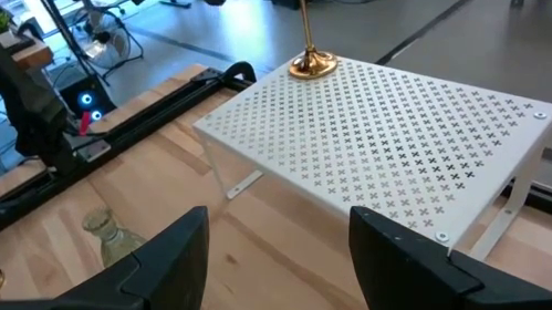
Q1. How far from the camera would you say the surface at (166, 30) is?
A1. In this image, the depth of the surface at (166, 30) is roughly 386.3 cm.

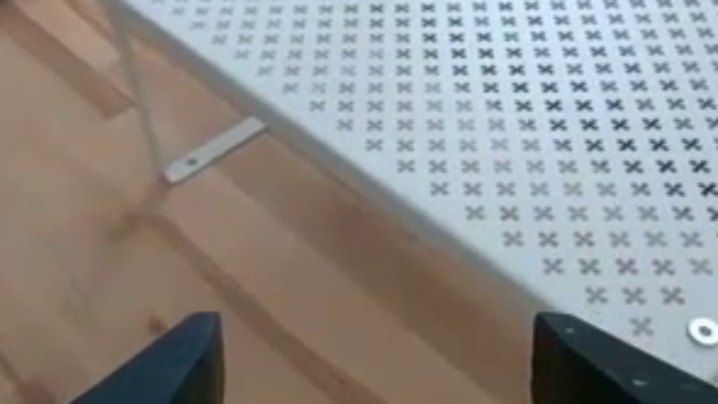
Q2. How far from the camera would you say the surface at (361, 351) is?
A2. In this image, the depth of the surface at (361, 351) is roughly 39.2 cm.

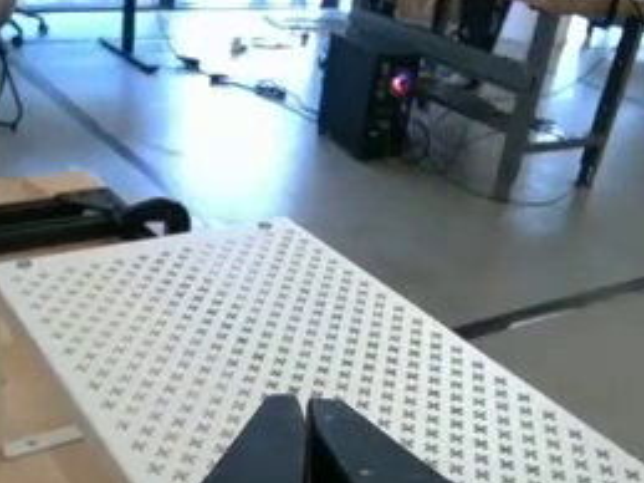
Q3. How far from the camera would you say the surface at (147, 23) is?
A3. In this image, the depth of the surface at (147, 23) is roughly 518.6 cm.

